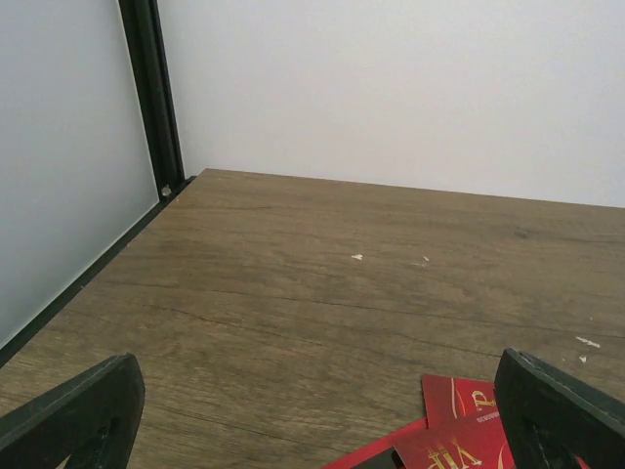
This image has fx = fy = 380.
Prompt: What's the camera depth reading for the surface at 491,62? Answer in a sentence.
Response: That's 15.8 inches.

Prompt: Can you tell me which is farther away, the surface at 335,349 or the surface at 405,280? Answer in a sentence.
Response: The more distant is the surface at 405,280.

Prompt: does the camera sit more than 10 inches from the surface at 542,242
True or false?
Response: True

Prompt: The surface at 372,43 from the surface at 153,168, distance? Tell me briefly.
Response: About 12.3 inches, straight-line.

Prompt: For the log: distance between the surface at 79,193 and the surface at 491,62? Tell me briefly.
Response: Just about 17.5 inches.

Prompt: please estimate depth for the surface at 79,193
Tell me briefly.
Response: 14.7 inches from the camera.

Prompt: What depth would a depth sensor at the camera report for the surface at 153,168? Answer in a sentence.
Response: The depth is 19.7 inches.

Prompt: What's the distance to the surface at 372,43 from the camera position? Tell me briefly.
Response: Close to 16.1 inches.

